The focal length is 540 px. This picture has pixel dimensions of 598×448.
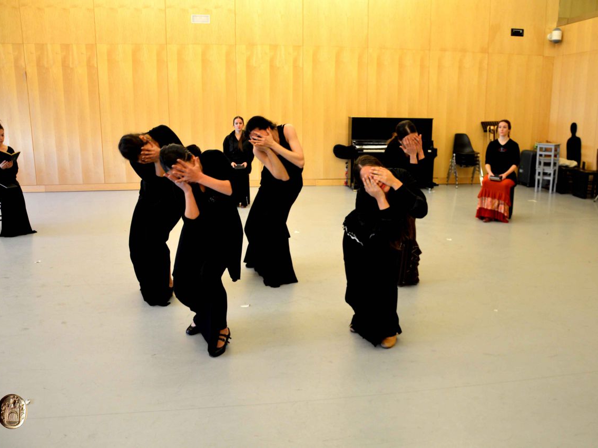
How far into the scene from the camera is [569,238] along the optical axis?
6.29 metres

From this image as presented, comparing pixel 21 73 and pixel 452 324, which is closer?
pixel 452 324

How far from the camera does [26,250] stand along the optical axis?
19.2 feet

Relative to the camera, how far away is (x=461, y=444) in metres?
2.45

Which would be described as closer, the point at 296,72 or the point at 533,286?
the point at 533,286

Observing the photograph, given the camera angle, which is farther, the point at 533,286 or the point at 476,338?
the point at 533,286

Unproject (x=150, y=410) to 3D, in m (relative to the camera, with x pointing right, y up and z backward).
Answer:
(-0.75, -0.94, -2.74)

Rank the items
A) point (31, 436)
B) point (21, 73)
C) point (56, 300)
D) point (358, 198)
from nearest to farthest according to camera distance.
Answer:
1. point (31, 436)
2. point (358, 198)
3. point (56, 300)
4. point (21, 73)

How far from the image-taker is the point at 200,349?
11.2 feet

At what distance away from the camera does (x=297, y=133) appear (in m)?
10.3

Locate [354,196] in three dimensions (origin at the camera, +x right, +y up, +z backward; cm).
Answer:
(98, 49, -950)

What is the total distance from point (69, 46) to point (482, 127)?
7.90 m

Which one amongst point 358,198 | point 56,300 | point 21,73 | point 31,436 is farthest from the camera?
point 21,73

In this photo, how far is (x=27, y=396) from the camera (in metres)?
2.90

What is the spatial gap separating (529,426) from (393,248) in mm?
1187

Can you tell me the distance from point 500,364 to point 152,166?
2.68 meters

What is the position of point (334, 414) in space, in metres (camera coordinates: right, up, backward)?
(0.18, -0.95, -2.69)

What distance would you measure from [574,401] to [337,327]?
1.53 metres

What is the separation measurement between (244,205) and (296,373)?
5.52 meters

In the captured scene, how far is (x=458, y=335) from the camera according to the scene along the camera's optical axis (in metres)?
3.62

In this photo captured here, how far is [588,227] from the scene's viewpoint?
271 inches

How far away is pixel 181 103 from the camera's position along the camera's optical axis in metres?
10.0

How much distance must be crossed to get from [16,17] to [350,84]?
5969mm
